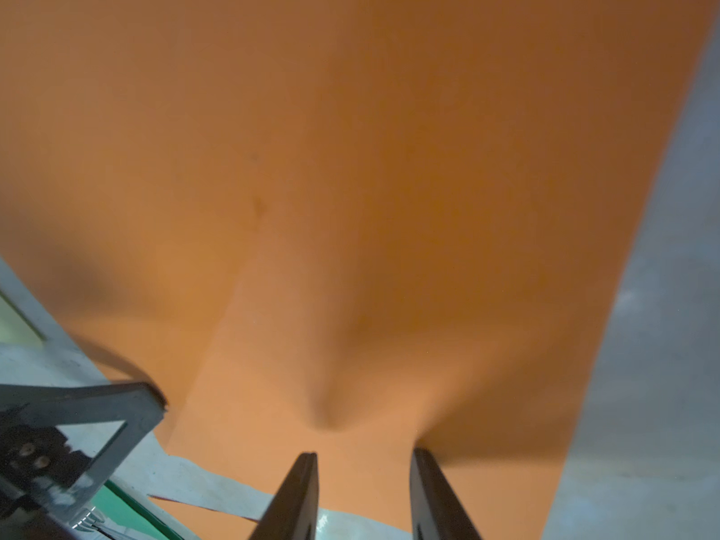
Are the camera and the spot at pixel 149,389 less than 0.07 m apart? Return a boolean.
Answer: False
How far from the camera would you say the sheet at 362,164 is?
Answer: Approximately 0.05 m
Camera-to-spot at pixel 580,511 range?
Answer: Approximately 0.08 m
